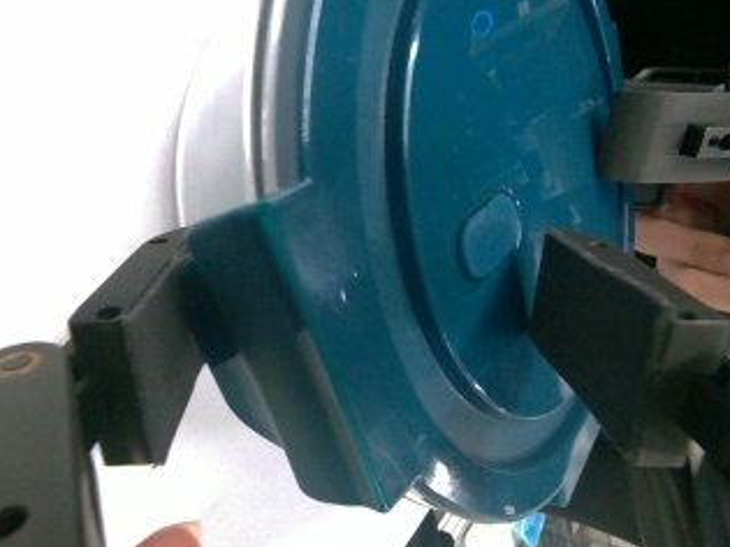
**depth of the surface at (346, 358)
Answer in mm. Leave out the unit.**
71

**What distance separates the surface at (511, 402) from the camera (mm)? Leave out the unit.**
99

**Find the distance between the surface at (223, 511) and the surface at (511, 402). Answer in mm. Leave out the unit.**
84

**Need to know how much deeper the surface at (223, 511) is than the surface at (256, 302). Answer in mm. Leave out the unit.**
63

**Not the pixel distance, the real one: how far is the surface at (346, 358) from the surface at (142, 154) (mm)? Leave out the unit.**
87

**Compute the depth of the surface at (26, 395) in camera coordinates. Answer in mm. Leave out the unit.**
58

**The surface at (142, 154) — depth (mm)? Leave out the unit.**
125

